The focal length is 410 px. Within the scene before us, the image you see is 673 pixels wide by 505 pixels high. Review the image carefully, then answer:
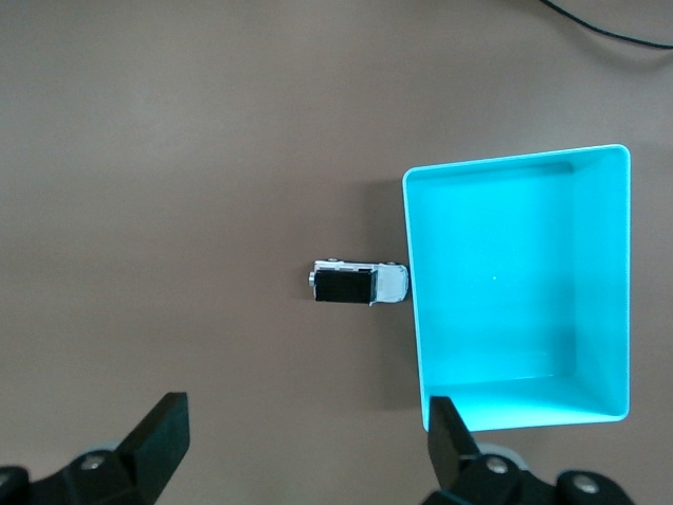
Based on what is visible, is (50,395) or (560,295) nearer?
(560,295)

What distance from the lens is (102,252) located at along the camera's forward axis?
1.928ft

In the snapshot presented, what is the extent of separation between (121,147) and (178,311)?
0.242 meters

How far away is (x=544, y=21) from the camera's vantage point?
0.505 metres

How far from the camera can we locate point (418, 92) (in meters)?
0.527

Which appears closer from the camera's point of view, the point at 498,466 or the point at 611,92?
the point at 498,466

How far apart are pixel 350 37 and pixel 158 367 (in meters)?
0.539

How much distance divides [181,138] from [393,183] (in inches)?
11.52

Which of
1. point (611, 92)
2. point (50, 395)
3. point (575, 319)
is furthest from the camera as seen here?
point (50, 395)

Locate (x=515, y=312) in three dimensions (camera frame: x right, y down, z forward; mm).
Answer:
(251, 85, 569)

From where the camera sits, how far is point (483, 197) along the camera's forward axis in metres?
0.545

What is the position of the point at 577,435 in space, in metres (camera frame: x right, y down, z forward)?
(0.354, 0.269, 0.593)

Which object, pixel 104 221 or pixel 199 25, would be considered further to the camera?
pixel 104 221

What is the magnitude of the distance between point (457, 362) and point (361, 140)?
34.0 centimetres

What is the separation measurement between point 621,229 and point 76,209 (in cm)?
70.2

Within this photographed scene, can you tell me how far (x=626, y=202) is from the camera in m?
0.443

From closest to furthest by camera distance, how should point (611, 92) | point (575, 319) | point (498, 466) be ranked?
point (498, 466)
point (611, 92)
point (575, 319)

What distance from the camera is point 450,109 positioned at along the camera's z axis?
20.82 inches

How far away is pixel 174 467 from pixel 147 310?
0.514 metres

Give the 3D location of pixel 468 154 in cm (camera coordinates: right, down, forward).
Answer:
(17.3, -12.9, 53.7)

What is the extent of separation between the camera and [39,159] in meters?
0.570

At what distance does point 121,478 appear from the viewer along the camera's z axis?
10.2cm

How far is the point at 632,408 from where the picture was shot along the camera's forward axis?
1.907ft
